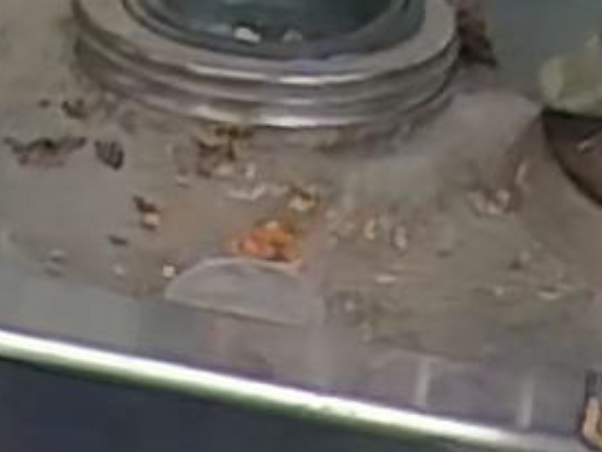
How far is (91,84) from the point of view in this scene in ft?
3.699

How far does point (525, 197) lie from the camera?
3.388 ft

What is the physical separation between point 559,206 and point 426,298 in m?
0.146

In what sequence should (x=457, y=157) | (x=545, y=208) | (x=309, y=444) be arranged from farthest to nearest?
(x=457, y=157) > (x=545, y=208) > (x=309, y=444)

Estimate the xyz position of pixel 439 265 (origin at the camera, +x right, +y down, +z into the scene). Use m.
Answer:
(0.089, 0.025, 0.970)

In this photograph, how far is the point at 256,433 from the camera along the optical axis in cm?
75.8

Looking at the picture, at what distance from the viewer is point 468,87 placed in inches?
47.48

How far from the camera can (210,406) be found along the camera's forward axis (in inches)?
29.94

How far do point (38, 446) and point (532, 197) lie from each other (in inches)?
15.89

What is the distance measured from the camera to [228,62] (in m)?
1.114

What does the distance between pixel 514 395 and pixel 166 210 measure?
312 millimetres

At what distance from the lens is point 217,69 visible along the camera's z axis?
1113mm

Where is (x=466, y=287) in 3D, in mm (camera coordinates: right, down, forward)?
(103, 39, 950)

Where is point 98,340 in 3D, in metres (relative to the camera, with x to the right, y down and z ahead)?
(-0.104, 0.059, 0.772)

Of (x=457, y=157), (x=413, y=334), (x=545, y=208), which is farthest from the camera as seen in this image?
(x=457, y=157)

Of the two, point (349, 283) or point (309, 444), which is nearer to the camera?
point (309, 444)

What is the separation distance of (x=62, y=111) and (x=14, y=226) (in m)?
0.162

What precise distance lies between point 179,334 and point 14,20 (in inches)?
22.06

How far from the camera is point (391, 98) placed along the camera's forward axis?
1.152 m

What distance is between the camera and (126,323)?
0.787m

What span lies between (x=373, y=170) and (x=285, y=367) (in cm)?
34.1

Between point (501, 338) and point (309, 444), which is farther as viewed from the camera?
point (501, 338)
